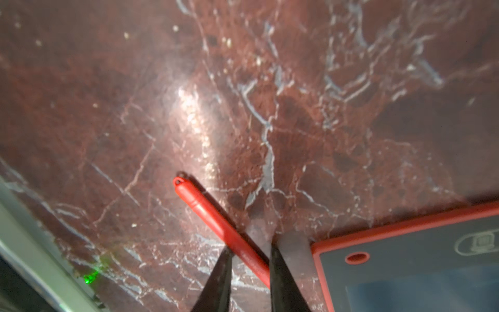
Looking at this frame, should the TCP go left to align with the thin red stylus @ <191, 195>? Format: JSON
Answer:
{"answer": true}
